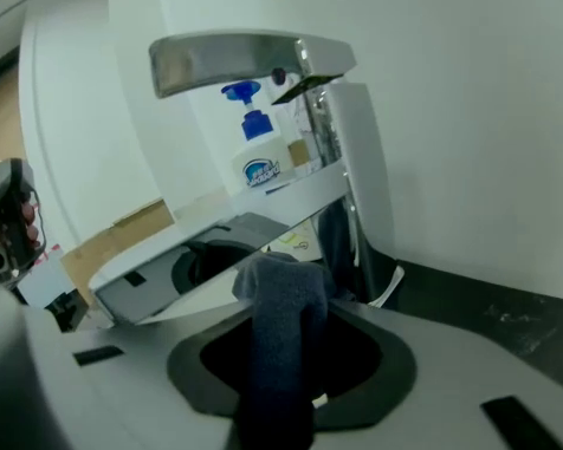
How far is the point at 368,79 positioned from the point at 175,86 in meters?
0.137

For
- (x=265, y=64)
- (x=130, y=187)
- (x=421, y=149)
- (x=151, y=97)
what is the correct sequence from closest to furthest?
(x=265, y=64) → (x=421, y=149) → (x=151, y=97) → (x=130, y=187)

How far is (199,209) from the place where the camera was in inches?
13.15

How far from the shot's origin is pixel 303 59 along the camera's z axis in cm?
5.8

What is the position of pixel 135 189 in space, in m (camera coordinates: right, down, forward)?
(-0.661, -0.147, 0.676)

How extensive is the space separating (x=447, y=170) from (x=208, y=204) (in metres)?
0.379

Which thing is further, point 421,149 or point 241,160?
point 241,160

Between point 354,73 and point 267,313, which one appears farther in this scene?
point 354,73

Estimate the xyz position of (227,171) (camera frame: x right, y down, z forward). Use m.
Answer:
(-0.158, -0.153, 0.496)

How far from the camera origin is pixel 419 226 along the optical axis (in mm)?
142

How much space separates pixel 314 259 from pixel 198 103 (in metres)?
0.528

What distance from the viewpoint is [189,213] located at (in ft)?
1.056

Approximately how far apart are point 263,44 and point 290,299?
0.112 m

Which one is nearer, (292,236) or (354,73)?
(354,73)

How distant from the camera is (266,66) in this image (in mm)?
69

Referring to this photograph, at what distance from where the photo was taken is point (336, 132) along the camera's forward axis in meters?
0.074

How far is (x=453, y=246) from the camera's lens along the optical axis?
12.0 cm

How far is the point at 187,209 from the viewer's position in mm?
335

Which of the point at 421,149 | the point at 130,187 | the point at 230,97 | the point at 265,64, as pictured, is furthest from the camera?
the point at 130,187

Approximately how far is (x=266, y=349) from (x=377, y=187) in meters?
0.099

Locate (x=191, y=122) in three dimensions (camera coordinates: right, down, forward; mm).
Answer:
(-297, -326, 491)

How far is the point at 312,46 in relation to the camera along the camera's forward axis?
55mm

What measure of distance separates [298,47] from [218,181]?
0.565 m
